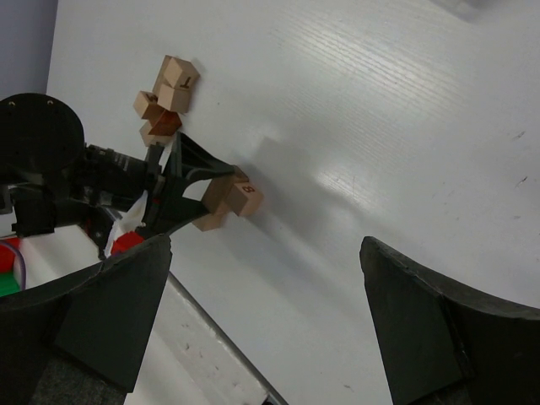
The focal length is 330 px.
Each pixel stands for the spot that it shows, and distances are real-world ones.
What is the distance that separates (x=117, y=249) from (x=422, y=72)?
0.301 metres

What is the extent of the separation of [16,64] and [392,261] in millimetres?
896

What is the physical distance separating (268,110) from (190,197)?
0.183m

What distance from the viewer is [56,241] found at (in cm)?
80.3

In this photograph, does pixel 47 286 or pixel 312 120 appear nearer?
pixel 47 286

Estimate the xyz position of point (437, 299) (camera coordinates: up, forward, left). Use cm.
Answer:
(-2.3, 7.7, -3.8)

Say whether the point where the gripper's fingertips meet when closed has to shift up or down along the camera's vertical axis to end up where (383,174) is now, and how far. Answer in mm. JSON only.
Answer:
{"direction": "up", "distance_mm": 44}

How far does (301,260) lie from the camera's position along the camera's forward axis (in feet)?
1.286

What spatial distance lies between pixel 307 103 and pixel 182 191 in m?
0.165

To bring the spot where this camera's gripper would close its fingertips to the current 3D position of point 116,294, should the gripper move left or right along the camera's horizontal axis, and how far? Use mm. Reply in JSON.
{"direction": "left", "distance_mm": 44}

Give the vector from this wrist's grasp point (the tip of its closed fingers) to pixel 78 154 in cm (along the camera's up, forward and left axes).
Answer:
(5.3, 9.6, 14.2)

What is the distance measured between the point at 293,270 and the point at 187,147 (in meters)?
0.188

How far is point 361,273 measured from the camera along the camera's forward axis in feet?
1.149

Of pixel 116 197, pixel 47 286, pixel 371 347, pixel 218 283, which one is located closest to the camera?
pixel 47 286

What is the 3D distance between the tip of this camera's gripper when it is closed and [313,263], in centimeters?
24.5

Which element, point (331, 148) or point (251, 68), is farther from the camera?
point (251, 68)

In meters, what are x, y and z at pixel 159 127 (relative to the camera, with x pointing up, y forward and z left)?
(0.103, 0.468, 0.166)

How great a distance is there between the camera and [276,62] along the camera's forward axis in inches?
14.97

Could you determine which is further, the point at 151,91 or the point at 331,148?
the point at 151,91

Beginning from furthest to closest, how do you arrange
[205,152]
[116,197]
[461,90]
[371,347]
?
[205,152] > [371,347] > [116,197] > [461,90]

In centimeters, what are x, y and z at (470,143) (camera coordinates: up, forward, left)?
(4.9, 27.9, -16.4)

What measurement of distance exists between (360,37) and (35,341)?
343mm

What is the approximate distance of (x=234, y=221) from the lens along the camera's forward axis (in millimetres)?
445

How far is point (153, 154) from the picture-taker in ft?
1.104

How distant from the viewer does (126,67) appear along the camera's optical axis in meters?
0.547

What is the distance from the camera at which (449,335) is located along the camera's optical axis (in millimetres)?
71

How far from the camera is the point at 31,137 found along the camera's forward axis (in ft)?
0.748
